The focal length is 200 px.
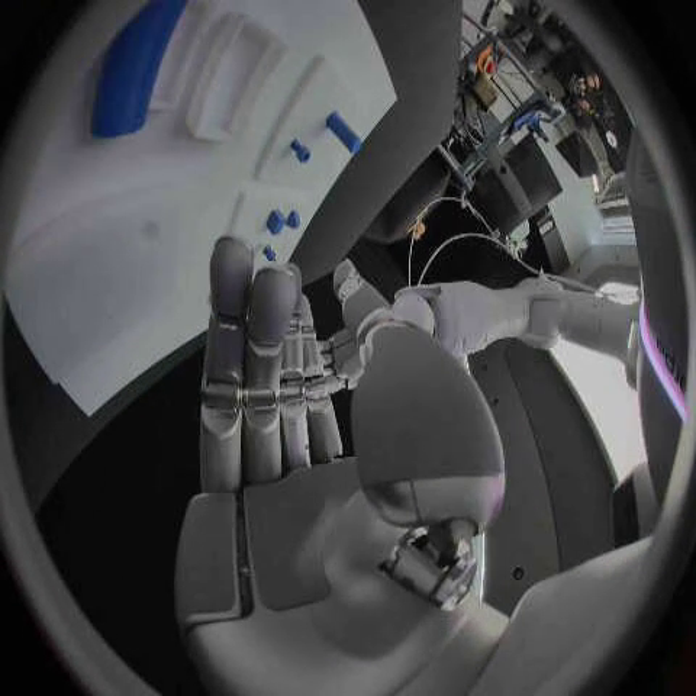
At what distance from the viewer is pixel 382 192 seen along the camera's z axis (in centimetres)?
47.4

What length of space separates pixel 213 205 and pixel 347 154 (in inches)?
7.70

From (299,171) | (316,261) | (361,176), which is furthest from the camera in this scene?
(316,261)

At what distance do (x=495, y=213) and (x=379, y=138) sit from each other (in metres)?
1.153

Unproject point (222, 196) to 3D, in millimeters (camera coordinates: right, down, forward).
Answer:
(-112, -114, 143)

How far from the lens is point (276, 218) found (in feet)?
0.696

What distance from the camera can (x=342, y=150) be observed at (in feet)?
0.706

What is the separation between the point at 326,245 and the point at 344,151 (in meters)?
0.290

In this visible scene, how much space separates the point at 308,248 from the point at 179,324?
0.981 ft

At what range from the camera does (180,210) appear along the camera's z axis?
115 mm

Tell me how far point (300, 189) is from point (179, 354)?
0.294 m

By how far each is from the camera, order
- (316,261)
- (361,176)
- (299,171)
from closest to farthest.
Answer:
(299,171), (361,176), (316,261)

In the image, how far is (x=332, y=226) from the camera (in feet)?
1.416

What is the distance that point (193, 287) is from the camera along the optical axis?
0.198 meters

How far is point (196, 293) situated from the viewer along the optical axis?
0.210 meters

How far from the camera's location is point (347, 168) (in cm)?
27.4

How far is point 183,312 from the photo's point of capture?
0.210 meters

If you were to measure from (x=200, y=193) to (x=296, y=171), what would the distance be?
0.374 ft

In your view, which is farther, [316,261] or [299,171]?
[316,261]

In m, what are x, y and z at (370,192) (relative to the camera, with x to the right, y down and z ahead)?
(0.070, -0.308, 0.424)

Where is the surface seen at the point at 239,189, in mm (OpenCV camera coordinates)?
(-100, -125, 153)
